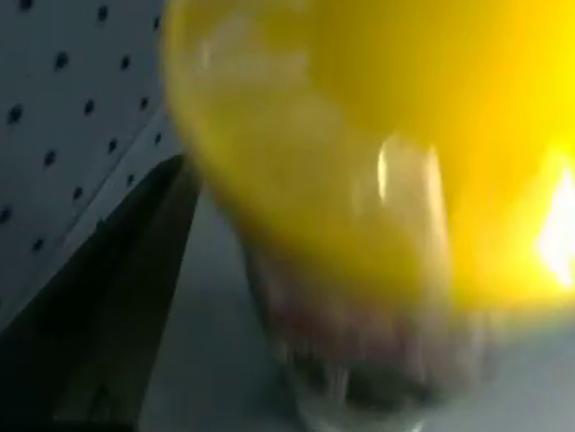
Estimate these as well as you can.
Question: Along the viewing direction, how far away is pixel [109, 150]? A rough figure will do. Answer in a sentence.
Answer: Looking through the camera, pixel [109, 150] is about 242 mm away.

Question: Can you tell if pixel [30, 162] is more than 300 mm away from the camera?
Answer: no

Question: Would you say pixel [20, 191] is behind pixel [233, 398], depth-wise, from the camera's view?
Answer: no

